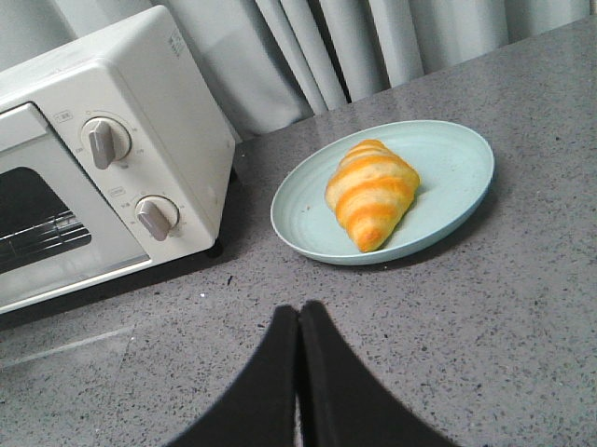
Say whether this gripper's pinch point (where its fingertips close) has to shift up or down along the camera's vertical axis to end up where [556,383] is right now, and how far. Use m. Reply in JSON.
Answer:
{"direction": "down", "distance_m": 0.057}

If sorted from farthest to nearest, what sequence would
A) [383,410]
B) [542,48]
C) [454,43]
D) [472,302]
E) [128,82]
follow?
[454,43] > [542,48] > [128,82] > [472,302] > [383,410]

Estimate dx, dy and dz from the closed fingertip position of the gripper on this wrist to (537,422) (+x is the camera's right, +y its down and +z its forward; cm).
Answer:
(11.7, 7.3, 11.3)

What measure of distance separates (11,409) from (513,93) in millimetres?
558

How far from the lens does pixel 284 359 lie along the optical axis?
0.279ft

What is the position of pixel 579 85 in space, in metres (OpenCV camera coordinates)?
(0.274, -0.127, 0.455)

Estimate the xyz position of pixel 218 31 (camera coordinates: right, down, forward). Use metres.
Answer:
(-0.107, -0.235, 0.591)

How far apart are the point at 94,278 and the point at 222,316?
0.140 metres

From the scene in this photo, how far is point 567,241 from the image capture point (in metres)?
0.311

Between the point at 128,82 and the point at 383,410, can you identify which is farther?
the point at 128,82

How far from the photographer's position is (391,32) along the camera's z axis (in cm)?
58.6

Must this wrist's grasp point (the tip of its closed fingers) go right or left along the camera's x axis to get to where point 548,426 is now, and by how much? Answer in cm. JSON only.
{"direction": "right", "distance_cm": 12.1}

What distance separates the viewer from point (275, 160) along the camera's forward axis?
0.571 metres

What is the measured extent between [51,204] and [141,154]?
99mm

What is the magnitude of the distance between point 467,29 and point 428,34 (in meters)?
0.049

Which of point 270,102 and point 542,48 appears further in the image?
point 270,102

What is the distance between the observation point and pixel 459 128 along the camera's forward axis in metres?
0.423

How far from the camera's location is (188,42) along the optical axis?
605mm

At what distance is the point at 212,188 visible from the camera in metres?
0.440

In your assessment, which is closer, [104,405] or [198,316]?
[104,405]

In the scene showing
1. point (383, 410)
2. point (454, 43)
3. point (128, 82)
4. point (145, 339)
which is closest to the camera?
point (383, 410)

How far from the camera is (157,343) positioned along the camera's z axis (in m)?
0.380

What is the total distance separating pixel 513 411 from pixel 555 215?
15.6 cm

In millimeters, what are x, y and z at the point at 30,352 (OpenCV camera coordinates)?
(-256, 131, 435)

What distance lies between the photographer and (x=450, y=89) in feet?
1.810

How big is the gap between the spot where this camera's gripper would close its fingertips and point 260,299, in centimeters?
26.5

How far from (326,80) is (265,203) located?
0.701ft
